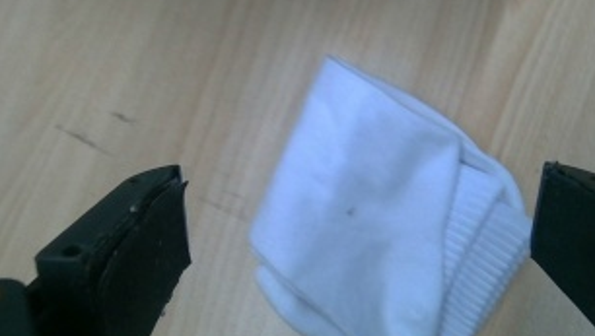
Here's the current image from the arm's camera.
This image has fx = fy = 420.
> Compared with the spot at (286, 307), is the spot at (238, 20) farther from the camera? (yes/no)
yes
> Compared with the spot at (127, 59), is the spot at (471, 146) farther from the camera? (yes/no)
no
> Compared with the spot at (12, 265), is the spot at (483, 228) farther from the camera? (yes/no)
no
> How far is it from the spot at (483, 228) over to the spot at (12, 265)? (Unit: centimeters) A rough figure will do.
I'd say 25 cm.
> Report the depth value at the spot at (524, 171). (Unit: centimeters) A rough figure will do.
The depth is 17 cm.
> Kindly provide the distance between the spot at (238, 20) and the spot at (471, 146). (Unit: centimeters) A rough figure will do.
Straight line: 13 cm.
